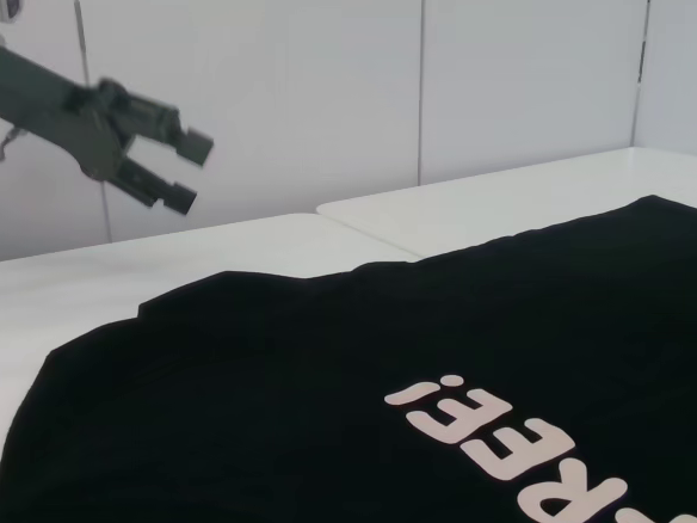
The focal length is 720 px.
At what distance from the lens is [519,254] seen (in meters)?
0.656

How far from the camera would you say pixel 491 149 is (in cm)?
100.0

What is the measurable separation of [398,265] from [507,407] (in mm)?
245

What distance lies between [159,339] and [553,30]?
2.436 ft

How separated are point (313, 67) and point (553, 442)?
0.578m

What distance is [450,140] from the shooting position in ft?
3.150

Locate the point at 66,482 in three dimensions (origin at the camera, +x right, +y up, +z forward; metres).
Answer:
(-0.130, -0.102, 0.338)

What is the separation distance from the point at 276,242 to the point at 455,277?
19.8cm

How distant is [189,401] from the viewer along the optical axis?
1.336 feet

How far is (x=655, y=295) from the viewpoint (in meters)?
0.556

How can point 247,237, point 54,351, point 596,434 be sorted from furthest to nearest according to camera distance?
point 247,237 > point 54,351 > point 596,434

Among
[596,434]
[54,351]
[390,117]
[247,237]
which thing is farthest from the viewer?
[390,117]

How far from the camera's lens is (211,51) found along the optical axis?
2.524 ft

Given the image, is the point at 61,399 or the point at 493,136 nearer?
the point at 61,399

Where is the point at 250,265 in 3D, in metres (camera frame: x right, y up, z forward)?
(-0.089, -0.004, 0.649)

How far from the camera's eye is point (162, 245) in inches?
27.94

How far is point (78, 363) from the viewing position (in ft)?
1.484

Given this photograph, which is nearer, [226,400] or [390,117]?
[226,400]

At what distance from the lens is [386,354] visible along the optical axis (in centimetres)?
46.5

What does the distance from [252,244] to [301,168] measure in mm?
187

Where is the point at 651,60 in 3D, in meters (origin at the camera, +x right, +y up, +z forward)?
(0.447, 0.298, 1.077)

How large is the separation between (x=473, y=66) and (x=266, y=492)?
734mm

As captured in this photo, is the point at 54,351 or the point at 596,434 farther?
the point at 54,351
